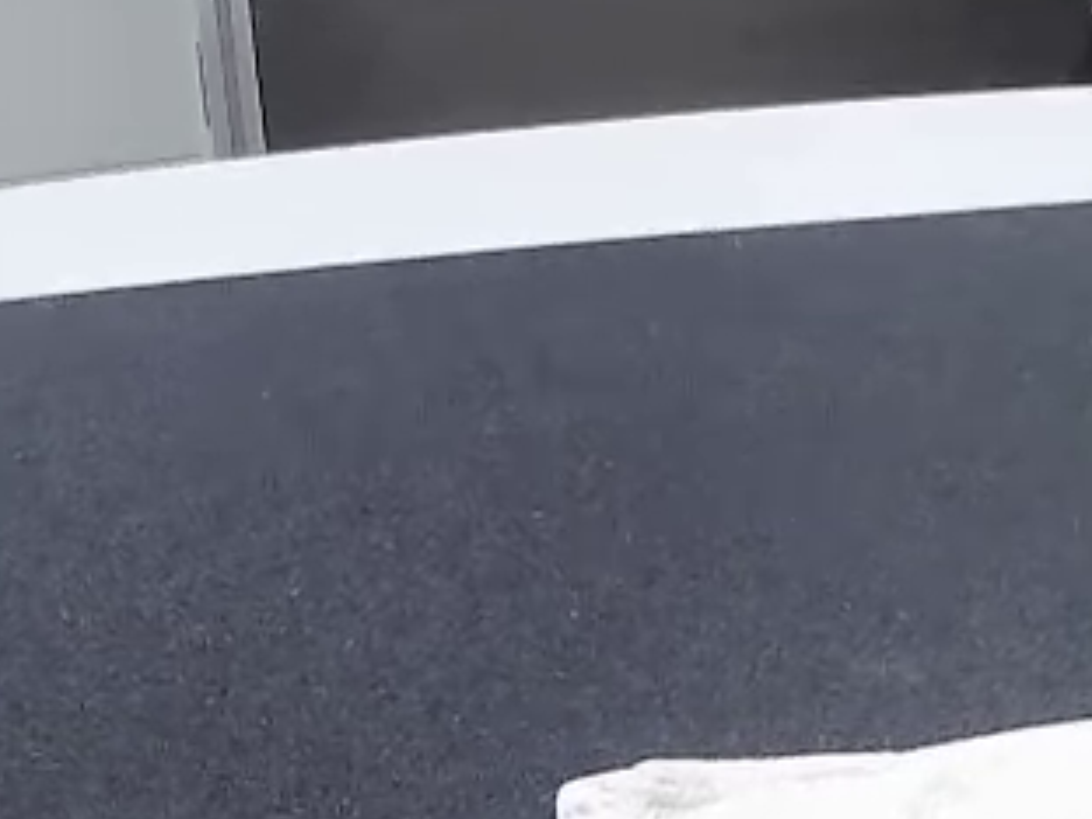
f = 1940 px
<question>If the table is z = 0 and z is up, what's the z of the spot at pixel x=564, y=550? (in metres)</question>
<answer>approx. 0.000 meters</answer>
